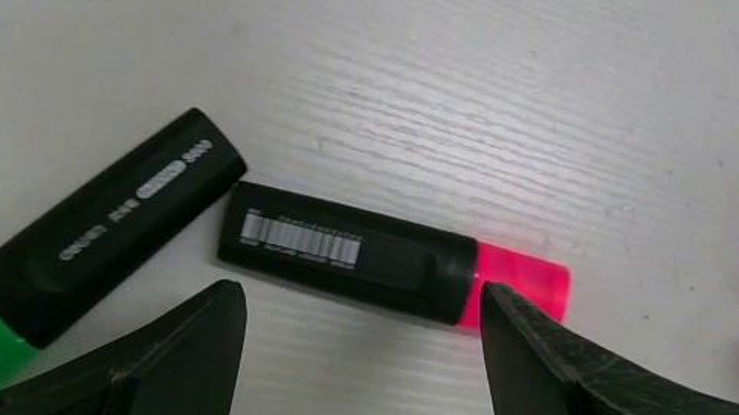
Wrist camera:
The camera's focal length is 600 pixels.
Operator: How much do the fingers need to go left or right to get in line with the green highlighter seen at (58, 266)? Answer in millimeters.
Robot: Left 77 mm.
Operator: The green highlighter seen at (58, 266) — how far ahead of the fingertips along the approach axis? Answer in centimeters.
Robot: 0.6 cm.
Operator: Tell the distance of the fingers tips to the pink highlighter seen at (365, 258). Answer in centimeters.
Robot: 2.3 cm.
